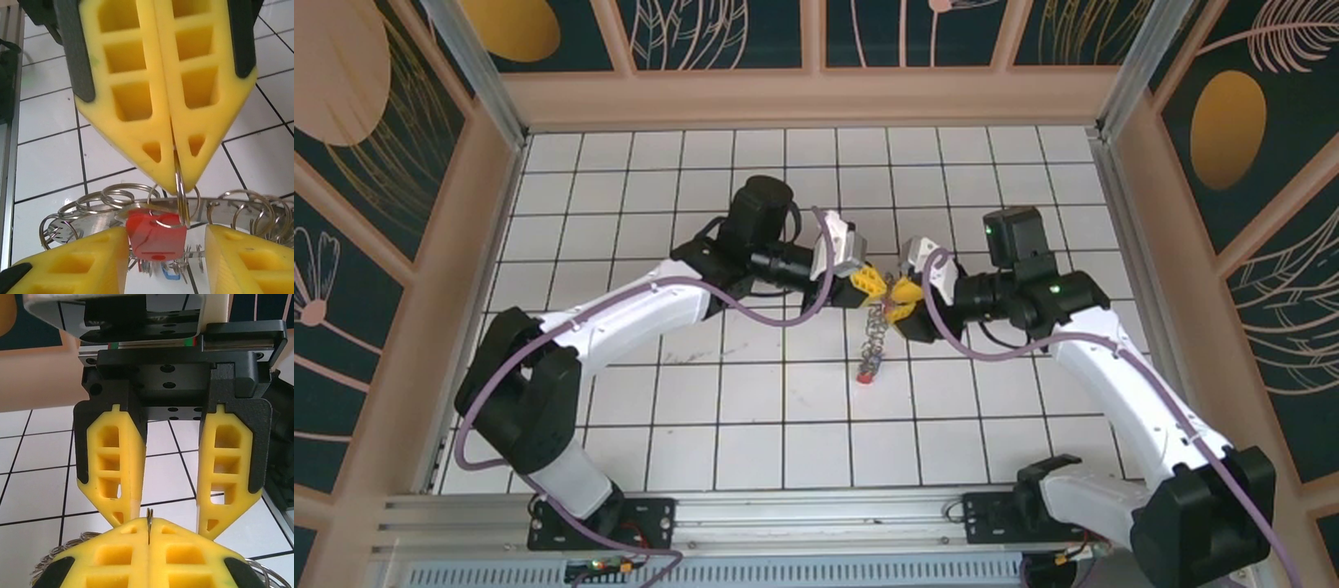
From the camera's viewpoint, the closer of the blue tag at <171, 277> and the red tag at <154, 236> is the red tag.
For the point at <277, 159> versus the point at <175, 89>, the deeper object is the point at <277, 159>.
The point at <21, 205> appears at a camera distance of 33 cm.
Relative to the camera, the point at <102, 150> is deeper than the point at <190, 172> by 29 cm.
